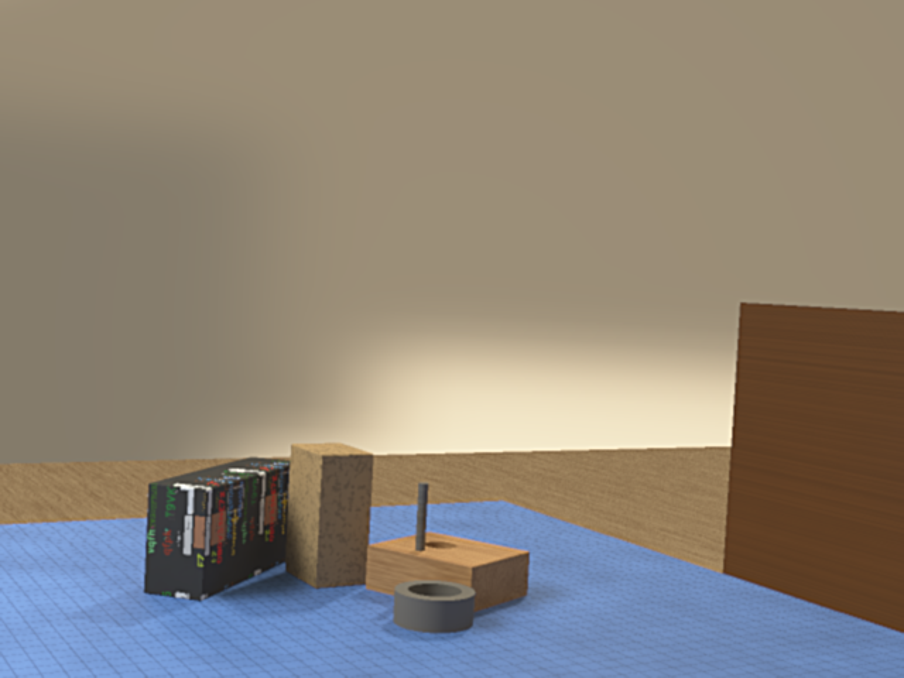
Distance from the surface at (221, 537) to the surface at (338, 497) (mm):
78
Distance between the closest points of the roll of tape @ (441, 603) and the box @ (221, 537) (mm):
115
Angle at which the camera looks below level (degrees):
3
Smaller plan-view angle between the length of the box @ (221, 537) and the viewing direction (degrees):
17
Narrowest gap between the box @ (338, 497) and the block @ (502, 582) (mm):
6
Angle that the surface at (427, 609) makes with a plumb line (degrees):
0
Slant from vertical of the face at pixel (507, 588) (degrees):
0
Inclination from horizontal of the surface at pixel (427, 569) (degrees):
90
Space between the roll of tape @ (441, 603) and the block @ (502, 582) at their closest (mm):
7
